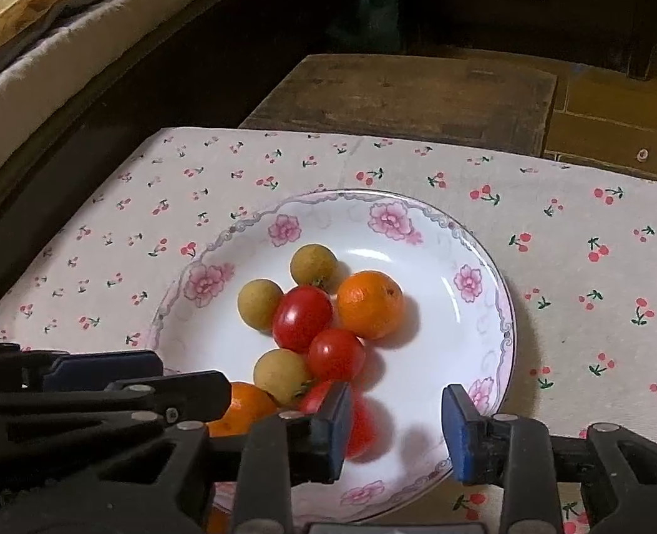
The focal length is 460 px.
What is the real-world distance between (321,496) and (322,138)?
27.4cm

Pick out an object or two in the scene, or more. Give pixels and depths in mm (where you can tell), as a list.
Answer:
- bare wooden board (410,97): 407 mm
- bed (48,9): 345 mm
- tomato (360,427)
- white floral plate (472,284): 227 mm

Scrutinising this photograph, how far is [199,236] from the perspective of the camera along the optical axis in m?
0.339

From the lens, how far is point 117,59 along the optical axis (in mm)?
423

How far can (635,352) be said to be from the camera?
0.201m

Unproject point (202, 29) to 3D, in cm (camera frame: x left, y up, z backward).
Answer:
(16.5, 29.3, -51.1)

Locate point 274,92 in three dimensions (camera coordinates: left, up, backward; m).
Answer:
(0.061, 0.186, -0.472)

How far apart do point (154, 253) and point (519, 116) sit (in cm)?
31.6

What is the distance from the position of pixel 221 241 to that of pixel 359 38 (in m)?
0.759

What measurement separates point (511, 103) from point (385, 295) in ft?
0.828

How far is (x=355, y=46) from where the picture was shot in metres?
0.863

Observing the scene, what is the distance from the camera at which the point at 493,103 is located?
376 millimetres

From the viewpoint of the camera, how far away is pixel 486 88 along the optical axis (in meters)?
0.393

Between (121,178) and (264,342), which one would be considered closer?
(264,342)

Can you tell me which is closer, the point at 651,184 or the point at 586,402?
the point at 586,402

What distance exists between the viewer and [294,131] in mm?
390

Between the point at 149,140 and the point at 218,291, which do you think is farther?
the point at 149,140

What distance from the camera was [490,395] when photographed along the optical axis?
0.181 meters
